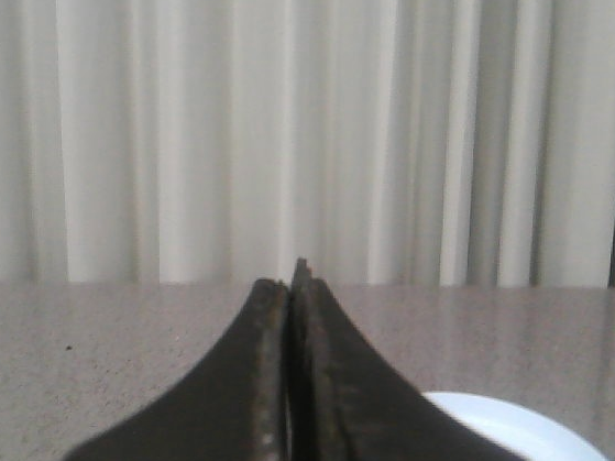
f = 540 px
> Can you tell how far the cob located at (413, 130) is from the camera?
This photo doesn't show any cob.
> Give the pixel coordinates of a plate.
(523, 439)
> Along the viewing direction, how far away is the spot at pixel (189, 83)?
The depth is 72.6 cm.
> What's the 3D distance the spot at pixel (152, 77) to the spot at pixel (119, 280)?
Best guess: 30.4 cm.
